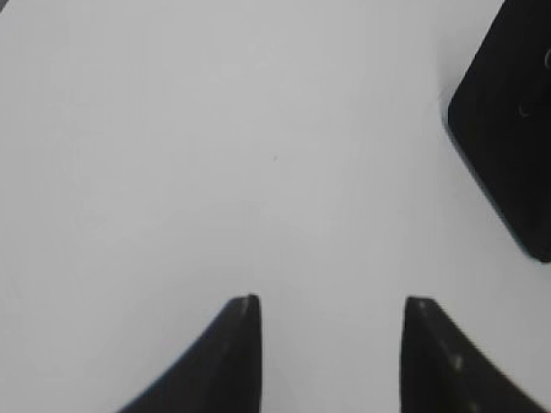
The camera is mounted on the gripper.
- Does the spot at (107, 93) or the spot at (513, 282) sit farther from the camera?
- the spot at (107, 93)
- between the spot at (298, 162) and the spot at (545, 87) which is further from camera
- the spot at (298, 162)
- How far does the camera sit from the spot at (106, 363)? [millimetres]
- 369 mm
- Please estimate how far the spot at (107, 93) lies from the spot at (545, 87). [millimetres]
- 348 mm
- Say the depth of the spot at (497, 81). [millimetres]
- 427 mm
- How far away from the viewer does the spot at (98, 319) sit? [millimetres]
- 387 mm
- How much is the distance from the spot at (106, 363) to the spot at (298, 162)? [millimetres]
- 200 mm
